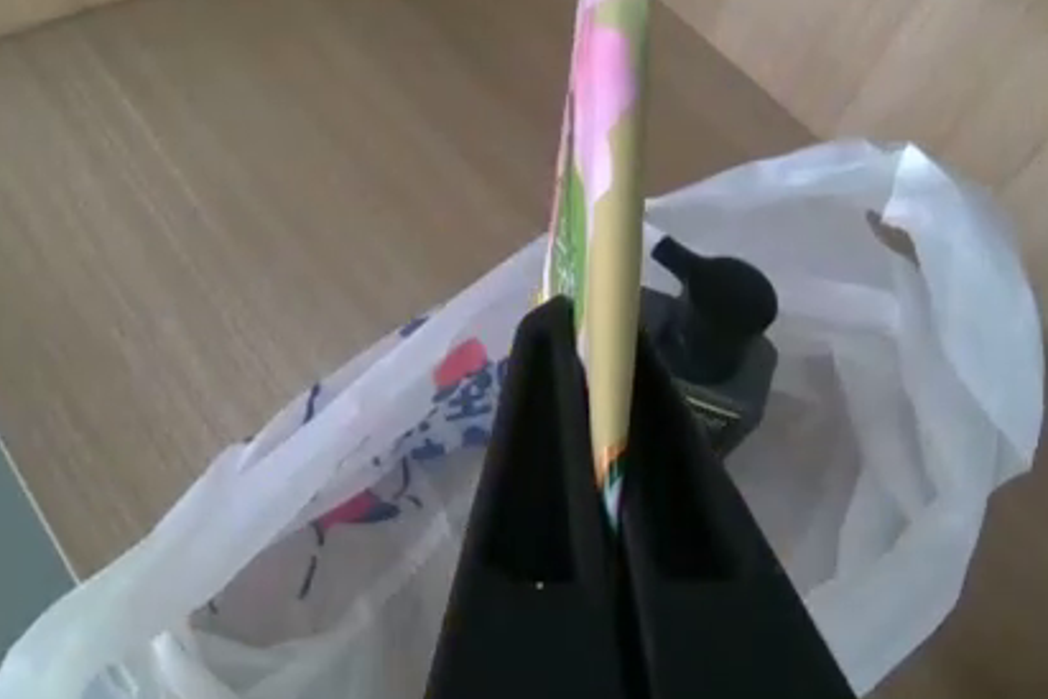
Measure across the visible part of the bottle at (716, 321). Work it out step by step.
Real size ~ 6.9 cm
Endpoints: (668, 239), (764, 404)
Size in the image = sqrt((764 - 668)**2 + (404 - 239)**2) = 191 px
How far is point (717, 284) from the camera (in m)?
0.266
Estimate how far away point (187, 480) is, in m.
0.333
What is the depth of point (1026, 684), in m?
0.352
